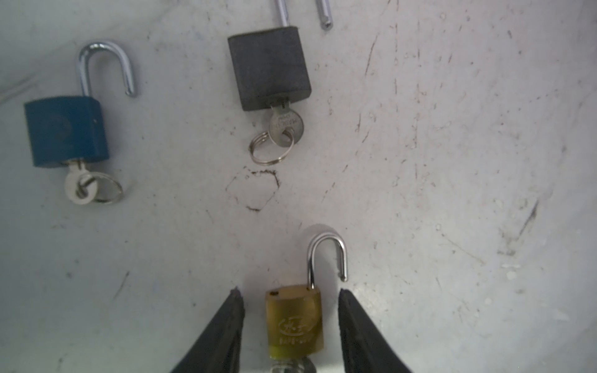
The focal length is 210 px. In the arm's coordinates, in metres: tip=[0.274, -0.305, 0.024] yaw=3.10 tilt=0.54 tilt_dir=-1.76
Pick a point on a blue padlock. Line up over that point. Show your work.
Blue padlock: pixel (65, 121)
Where the gripper would land: (291, 305)
Offset right in the picture: about -0.092 m
Offset up in the picture: about 0.074 m
Picture right, in the arm's axes = (cos(yaw), sin(yaw)) = (cos(3.10), sin(3.10)) = (-0.999, 0.042)
Picture up, in the arm's axes = (-sin(yaw), cos(yaw)) = (-0.042, -0.999)
Move = offset right * picture right + offset up * picture up = -0.092 * (-0.999, 0.042) + 0.074 * (-0.042, -0.999) = (0.089, -0.078) m
Target = tip + move = (0.274, -0.305) + (0.089, -0.078) = (0.363, -0.383) m
Distance to move = sqrt(0.089^2 + (-0.078)^2) = 0.118 m
Lined up before the move (within 0.02 m)? 0.118 >= 0.02, so no
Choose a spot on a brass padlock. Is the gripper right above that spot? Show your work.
Brass padlock: pixel (293, 303)
Where the gripper would land: (291, 305)
Offset right in the picture: about 0.000 m
Offset up in the picture: about 0.002 m
Picture right, in the arm's axes = (cos(yaw), sin(yaw)) = (cos(3.10), sin(3.10)) = (-0.999, 0.042)
Picture up, in the arm's axes = (-sin(yaw), cos(yaw)) = (-0.042, -0.999)
Move = offset right * picture right + offset up * picture up = 0.000 * (-0.999, 0.042) + 0.002 * (-0.042, -0.999) = (0.000, -0.002) m
Target = tip + move = (0.274, -0.305) + (0.000, -0.002) = (0.274, -0.307) m
Distance to move = sqrt(0.000^2 + (-0.002)^2) = 0.002 m
Lined up (within 0.02 m)? 0.002 < 0.02, so yes
